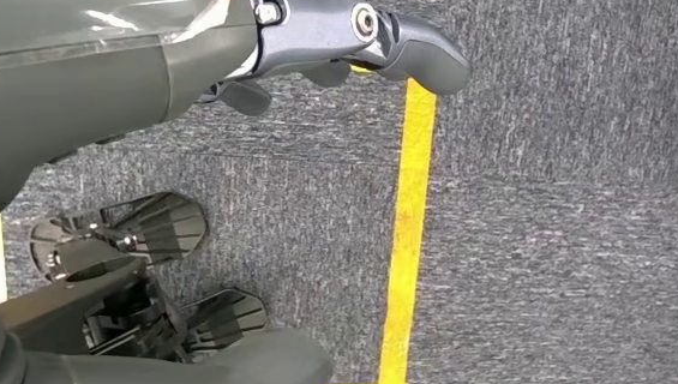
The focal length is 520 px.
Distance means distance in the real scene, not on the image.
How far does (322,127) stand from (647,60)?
1.575 feet

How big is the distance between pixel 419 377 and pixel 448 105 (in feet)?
1.290

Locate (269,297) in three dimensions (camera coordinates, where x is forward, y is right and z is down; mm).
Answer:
(682, -92, 139)

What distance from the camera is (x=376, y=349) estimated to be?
2.381 feet

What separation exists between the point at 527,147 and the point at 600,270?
9.47 inches

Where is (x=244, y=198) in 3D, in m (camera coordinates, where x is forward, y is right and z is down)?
(0.656, -0.120, 0.009)

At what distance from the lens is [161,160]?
24.98 inches

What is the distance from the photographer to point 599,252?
78.1cm

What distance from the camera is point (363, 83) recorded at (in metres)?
0.654

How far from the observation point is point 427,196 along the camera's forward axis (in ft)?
2.293

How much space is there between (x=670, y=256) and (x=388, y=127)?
51.8cm

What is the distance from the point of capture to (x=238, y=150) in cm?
64.4

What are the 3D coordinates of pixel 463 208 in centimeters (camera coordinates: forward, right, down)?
(71.6, 17.2, 2.3)

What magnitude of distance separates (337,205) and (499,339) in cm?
33.0

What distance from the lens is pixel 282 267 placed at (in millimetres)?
677

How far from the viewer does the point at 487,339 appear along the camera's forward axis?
76.4cm

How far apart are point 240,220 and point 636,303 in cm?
63.7

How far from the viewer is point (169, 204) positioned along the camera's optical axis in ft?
2.072
